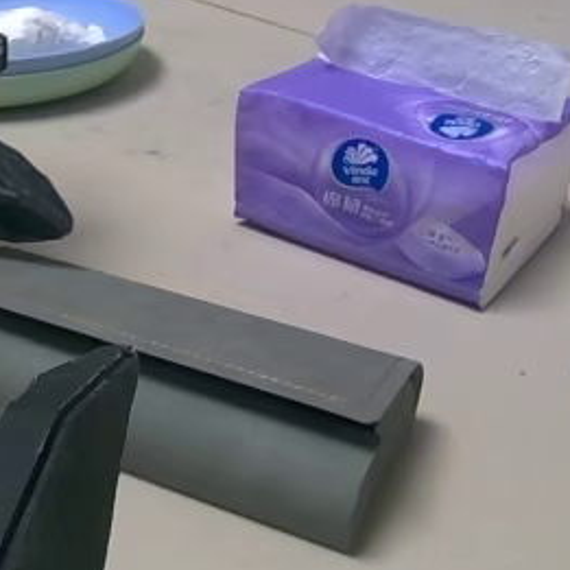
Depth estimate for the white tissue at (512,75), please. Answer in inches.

roughly 13.2 in

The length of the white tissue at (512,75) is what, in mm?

roughly 106 mm

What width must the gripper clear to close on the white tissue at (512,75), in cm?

roughly 2.5 cm

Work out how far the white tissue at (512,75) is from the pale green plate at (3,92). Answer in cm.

roughly 28.2 cm

